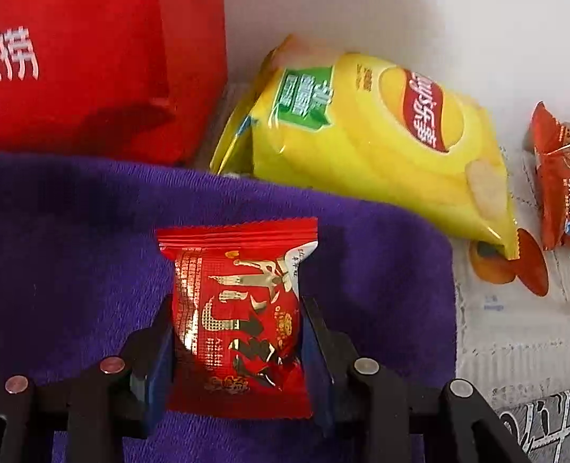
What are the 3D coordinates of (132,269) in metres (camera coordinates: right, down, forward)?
(-0.069, 0.018, 0.137)

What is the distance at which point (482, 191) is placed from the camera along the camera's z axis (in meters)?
0.17

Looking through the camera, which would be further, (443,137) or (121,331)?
(443,137)

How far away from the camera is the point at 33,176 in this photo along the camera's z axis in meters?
0.13

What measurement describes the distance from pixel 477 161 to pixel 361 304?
11.7 centimetres

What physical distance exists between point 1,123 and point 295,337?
7.74 inches

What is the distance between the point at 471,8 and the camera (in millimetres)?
166

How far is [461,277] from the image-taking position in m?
0.17

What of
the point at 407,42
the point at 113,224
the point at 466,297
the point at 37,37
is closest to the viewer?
the point at 37,37

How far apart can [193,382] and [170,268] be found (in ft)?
0.20

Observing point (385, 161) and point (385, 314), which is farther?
point (385, 161)

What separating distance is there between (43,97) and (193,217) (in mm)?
99

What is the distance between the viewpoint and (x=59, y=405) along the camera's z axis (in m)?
0.06

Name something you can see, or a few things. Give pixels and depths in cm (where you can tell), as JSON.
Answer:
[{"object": "red foil packet", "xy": [239, 327], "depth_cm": 9.3}, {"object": "patterned tablecloth", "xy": [541, 316]}, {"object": "purple towel", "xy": [48, 258], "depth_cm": 13.3}]

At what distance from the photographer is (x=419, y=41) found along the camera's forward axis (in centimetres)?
19.6

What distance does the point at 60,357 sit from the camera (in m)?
0.11

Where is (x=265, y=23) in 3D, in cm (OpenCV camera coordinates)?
(-0.9, -14.5, 19.5)

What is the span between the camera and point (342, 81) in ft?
0.54
